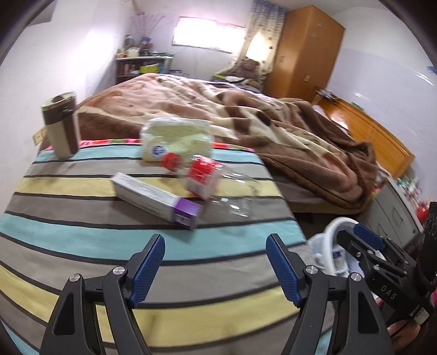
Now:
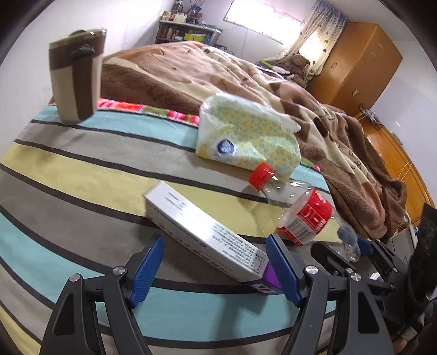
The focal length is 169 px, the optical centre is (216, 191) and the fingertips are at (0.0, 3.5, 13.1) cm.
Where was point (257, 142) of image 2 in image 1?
[179, 141]
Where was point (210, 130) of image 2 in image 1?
[146, 142]
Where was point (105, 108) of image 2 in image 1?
[84, 146]
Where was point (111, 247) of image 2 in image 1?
[96, 214]
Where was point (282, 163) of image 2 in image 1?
[198, 149]
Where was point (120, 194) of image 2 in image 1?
[101, 188]
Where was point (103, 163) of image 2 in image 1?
[89, 176]
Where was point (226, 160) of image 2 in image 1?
[161, 158]
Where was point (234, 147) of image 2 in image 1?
[164, 149]
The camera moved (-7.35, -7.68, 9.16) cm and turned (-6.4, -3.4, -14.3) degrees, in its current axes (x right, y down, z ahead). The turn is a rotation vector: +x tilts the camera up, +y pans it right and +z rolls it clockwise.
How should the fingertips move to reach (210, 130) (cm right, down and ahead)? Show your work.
Same point in image 1: (146, 142)
Lens distortion: too large to triangulate
Depth by eye ≈ 17.9 cm
Right of the camera ≈ -0.7 cm
Down from the camera ≈ -6.8 cm
From the fingertips = (right, down, depth) − fingertips = (-0.7, -6.8, 17.9) − (0.0, 3.5, 13.1) = (-0.7, -10.3, 4.8) cm
Would the fingertips close on that exact spot? no
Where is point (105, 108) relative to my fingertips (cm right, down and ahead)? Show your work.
Same point in image 1: (84, 146)
Lens distortion: too large to triangulate
Depth by eye ≈ 19.5 cm
Right of the camera ≈ -17.4 cm
Down from the camera ≈ -13.0 cm
From the fingertips = (right, down, depth) − fingertips = (-17.4, -13.0, 19.5) − (0.0, 3.5, 13.1) = (-17.4, -16.5, 6.4) cm
Would the fingertips close on that exact spot? no
